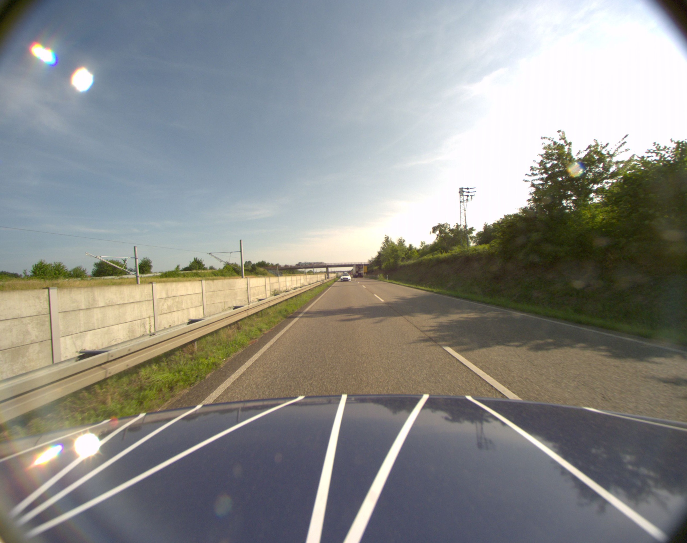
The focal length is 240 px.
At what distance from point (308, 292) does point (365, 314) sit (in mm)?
9696

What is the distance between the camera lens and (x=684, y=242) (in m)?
7.46

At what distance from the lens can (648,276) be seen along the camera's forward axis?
8.23 m

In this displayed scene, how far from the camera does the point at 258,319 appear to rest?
27.0ft

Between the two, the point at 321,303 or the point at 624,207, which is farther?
the point at 321,303

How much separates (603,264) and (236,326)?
14.5 meters

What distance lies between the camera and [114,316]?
12.1m

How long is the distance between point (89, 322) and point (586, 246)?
74.1 feet

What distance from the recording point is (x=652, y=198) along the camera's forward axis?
26.0ft

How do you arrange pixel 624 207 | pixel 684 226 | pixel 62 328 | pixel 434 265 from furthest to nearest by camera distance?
pixel 434 265 → pixel 62 328 → pixel 624 207 → pixel 684 226

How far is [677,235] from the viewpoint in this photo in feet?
25.8

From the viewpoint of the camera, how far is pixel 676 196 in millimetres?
7669

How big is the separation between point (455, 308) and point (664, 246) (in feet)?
21.8

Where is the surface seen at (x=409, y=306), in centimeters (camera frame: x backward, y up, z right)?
(-1142, -151, 307)

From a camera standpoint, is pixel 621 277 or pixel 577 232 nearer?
pixel 621 277

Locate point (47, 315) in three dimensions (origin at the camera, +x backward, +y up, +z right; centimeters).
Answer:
(-940, -162, -1161)

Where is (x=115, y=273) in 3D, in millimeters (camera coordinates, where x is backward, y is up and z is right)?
(-56042, 191, -53171)

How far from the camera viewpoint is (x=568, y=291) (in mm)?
10140

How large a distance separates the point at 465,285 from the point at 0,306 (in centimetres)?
2333

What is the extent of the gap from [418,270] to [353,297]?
22643mm

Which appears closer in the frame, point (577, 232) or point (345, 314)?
point (345, 314)

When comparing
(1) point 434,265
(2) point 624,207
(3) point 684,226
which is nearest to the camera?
(3) point 684,226

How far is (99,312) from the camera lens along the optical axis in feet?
37.3
